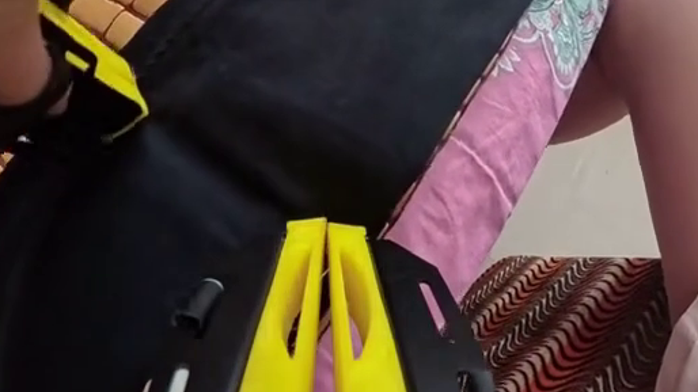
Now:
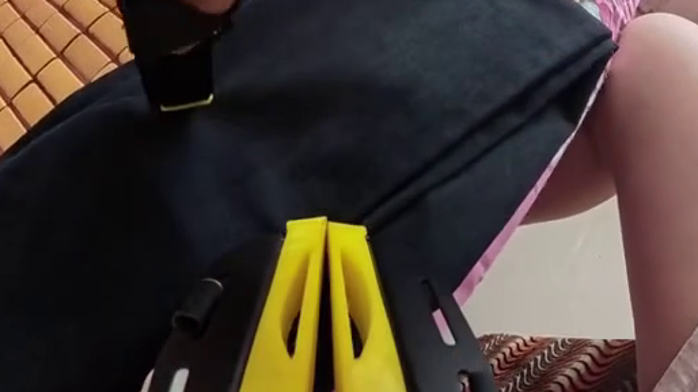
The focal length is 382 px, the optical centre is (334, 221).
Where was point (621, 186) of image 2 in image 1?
[634, 109]
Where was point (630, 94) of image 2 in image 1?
[637, 17]
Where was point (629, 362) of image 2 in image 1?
[655, 280]
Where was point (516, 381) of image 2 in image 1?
[543, 304]
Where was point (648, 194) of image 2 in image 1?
[663, 120]
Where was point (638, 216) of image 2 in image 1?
[655, 141]
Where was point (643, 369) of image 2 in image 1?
[671, 291]
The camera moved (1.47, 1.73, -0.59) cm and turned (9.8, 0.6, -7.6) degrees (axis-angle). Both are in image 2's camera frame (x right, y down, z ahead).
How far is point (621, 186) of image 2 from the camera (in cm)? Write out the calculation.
Match in image 1: (634, 109)
Lens distortion: too large to triangulate
Estimated depth: about 30.7 cm
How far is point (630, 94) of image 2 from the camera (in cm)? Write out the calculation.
Match in image 1: (637, 17)
Lens distortion: too large to triangulate
Estimated depth: about 29.2 cm
